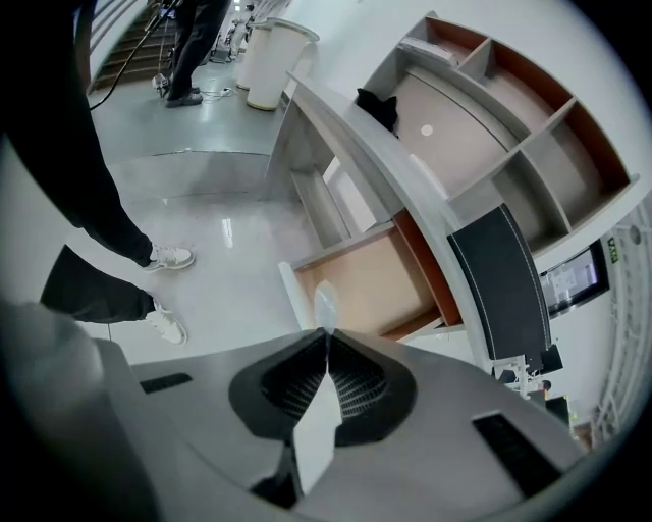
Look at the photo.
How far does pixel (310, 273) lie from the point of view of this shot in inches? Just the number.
11.7
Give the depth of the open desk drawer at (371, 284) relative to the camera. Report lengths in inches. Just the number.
11.2
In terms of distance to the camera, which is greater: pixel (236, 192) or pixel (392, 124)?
pixel (236, 192)
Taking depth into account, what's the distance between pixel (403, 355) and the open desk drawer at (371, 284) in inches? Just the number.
8.8
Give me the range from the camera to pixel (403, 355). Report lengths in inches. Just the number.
2.6
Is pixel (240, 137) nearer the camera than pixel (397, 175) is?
No
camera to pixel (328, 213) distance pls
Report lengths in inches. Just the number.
29.0
